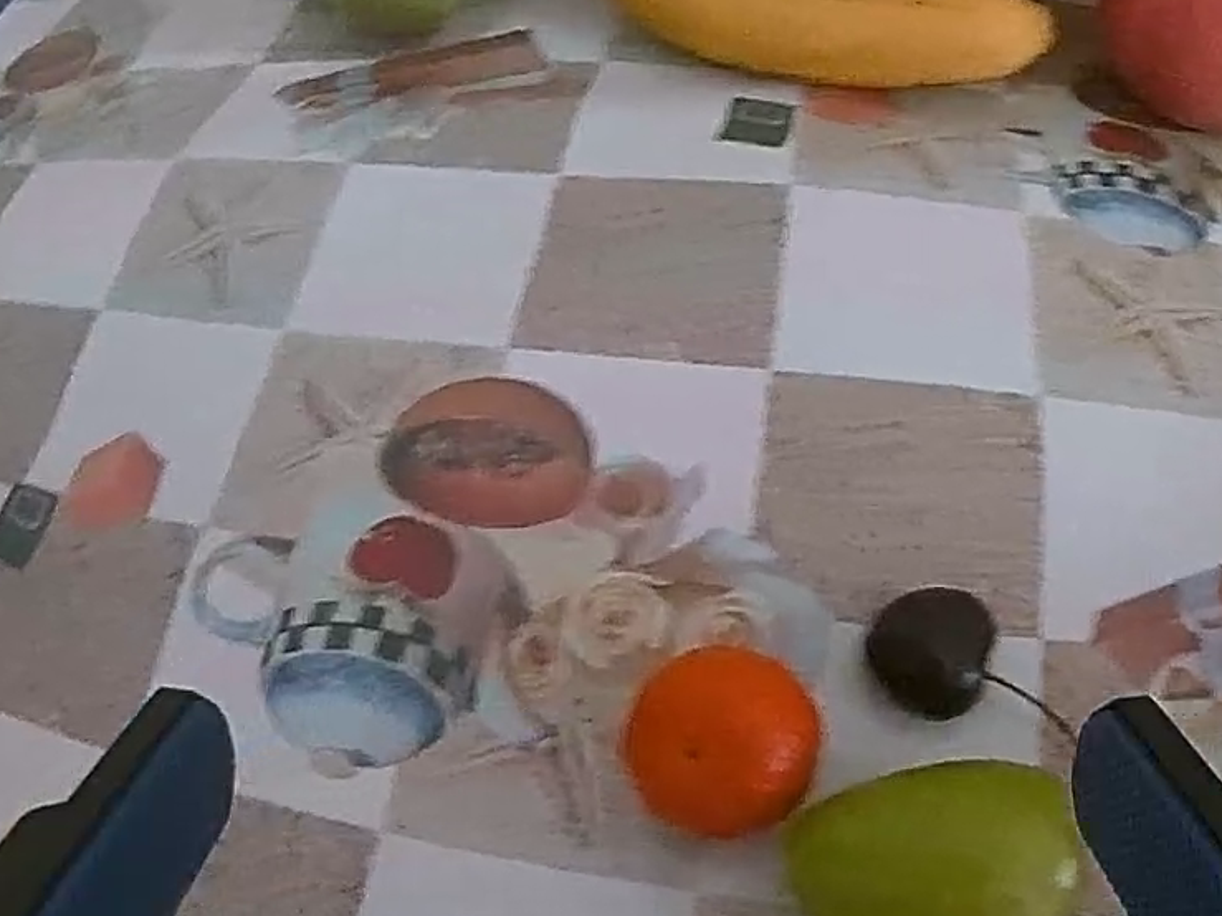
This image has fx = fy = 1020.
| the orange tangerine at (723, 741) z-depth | 17.2 centimeters. |
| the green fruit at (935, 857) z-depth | 15.5 centimeters. |
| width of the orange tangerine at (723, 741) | 3.7 centimeters. |
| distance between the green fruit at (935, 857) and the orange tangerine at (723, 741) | 4.3 centimeters. |
